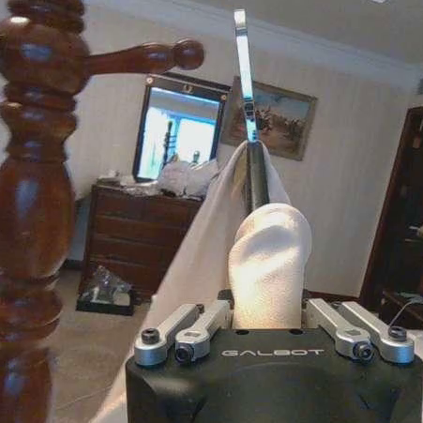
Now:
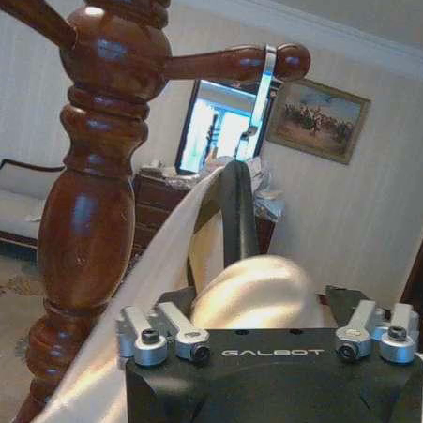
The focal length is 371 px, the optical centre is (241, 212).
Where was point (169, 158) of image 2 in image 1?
[126, 167]
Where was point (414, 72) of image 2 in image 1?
[355, 69]
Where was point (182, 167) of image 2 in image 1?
[140, 175]
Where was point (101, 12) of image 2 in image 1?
[25, 21]
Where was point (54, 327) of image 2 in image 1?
[10, 298]
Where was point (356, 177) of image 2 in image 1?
[311, 172]
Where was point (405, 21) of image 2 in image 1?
[341, 21]
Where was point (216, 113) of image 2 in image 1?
[171, 121]
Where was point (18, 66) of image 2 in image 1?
out of view
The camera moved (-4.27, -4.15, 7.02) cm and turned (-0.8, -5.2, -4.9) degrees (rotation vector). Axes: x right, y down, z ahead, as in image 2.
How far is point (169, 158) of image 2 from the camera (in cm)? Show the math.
Match in image 1: (126, 167)
Lens distortion: small
With the camera's turn undone = (126, 167) rotated by (0.8, 5.2, 4.9) degrees = (166, 155)
Shift in x = 166 - 169 = -3 px, too small to triangulate
Depth ≈ 329.6 cm
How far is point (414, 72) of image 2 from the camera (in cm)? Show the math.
Match in image 1: (355, 69)
Lens distortion: small
With the camera's turn undone = (355, 69) rotated by (0.8, 5.2, 4.9) degrees = (406, 70)
Shift in x = 406 - 414 = -8 px, too small to triangulate
Depth ≈ 333.7 cm
